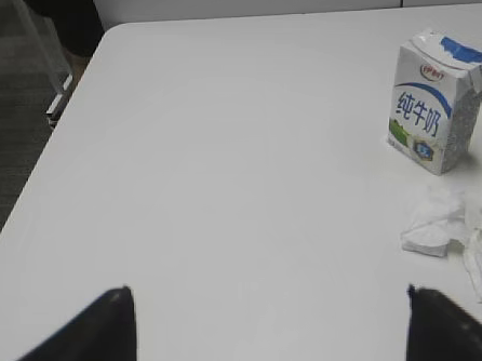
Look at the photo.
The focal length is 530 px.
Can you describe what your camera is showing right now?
I see a mostly empty white surface with a small carton printed with Chinese characters and some crumpled white material on the right, and dark gripper tips at the bottom corners.
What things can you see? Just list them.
A carton, crumpled white material, a white tabletop, gripper tips
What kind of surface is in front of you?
It's a plain, smooth white tabletop.
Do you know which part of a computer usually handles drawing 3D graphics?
The graphics card (GPU)
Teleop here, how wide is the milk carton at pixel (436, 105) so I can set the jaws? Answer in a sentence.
The breadth of the milk carton at pixel (436, 105) is about 7.6 cm.
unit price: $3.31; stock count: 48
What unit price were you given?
$3.31
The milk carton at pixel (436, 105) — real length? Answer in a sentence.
At its longest, the milk carton at pixel (436, 105) measures roughly 11.3 cm.
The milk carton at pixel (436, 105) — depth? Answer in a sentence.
The milk carton at pixel (436, 105) has a depth from the camera of 45.0 cm.
